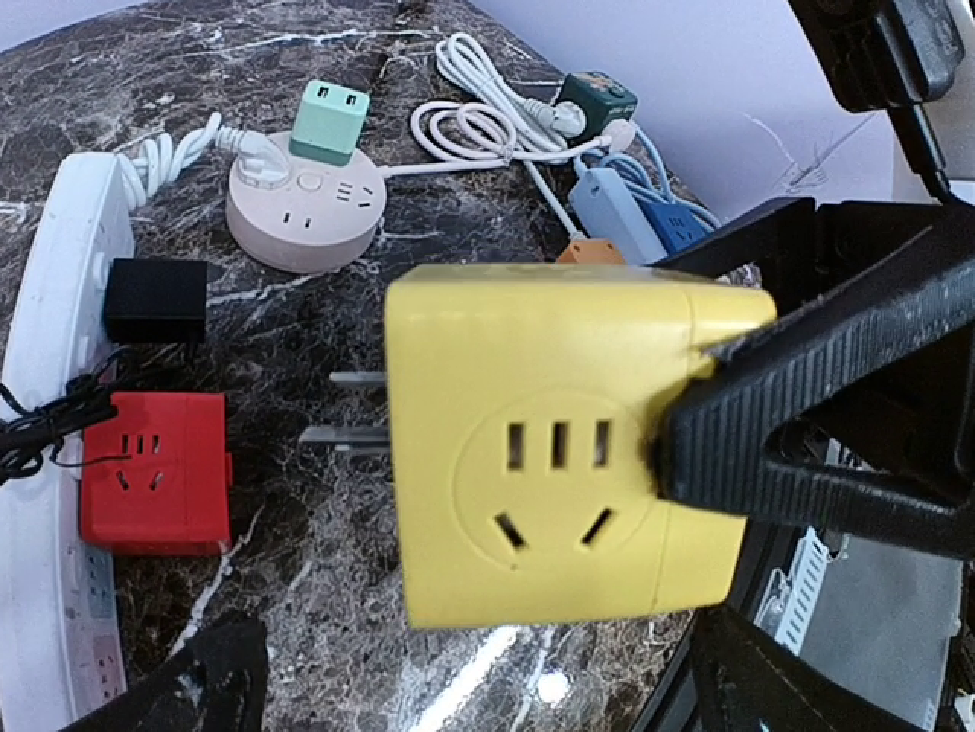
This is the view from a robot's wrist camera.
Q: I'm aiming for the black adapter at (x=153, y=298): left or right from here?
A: Left
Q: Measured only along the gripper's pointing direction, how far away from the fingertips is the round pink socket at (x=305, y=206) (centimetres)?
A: 23.6 cm
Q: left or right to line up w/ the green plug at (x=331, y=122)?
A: Left
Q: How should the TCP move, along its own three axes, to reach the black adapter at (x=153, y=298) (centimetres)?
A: 14.9 cm left, 3.2 cm up, 13.7 cm forward
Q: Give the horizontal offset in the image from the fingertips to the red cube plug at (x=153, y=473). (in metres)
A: 0.122 m left
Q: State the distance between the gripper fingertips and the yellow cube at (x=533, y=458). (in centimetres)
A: 4.7 cm
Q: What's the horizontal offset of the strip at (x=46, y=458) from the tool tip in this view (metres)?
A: 0.146 m left
